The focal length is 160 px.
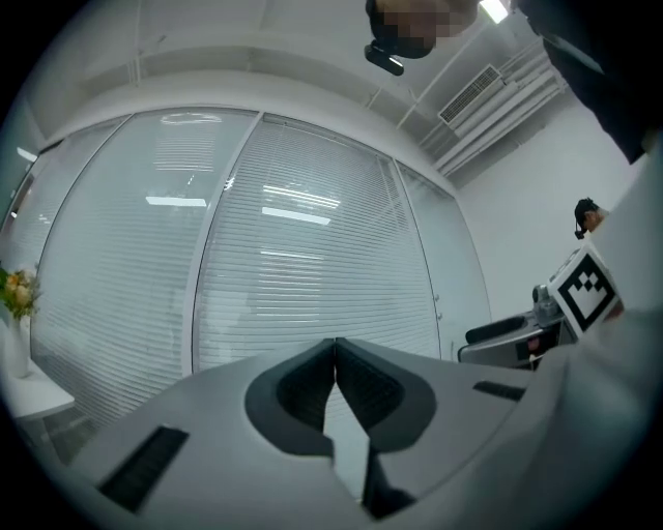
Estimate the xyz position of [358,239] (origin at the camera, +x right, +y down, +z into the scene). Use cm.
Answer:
(10.9, -10.1, 61.2)

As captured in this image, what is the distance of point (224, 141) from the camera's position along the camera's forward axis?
0.493 m

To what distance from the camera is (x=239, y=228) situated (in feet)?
1.441

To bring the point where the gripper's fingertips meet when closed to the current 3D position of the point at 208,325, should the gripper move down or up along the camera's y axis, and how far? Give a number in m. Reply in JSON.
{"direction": "down", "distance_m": 0.106}

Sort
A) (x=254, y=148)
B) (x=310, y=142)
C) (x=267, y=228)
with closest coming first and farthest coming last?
(x=267, y=228) → (x=254, y=148) → (x=310, y=142)

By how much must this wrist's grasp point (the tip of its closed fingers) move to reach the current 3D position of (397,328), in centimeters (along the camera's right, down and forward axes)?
(24.7, 19.5, 44.4)

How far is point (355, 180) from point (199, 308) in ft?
2.702

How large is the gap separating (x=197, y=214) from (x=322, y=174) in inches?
20.85

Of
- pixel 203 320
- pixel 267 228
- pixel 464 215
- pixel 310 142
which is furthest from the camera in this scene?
pixel 464 215

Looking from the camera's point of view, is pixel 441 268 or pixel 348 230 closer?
pixel 348 230

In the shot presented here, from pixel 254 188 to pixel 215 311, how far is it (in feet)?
1.395

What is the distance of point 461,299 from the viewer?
80.0 cm

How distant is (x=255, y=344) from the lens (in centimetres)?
36.7

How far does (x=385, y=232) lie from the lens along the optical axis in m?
0.693

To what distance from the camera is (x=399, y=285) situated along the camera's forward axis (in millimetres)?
625

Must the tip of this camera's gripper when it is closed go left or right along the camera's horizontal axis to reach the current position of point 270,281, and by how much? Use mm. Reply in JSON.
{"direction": "left", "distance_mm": 184}

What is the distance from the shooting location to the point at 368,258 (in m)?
0.602

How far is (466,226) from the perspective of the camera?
49.04 inches

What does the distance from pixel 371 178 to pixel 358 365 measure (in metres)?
0.919

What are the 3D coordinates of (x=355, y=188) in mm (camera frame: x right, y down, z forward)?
(118, -369, 710)

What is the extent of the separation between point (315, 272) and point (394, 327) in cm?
36.7

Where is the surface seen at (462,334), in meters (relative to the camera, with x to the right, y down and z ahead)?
(0.766, 0.411, 0.710)

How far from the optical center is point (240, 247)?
0.425m

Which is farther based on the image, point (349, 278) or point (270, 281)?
point (349, 278)

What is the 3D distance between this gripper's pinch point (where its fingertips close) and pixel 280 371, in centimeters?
5.7

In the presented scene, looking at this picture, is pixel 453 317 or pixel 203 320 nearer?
pixel 203 320

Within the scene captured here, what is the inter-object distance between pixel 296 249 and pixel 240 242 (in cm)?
17.4
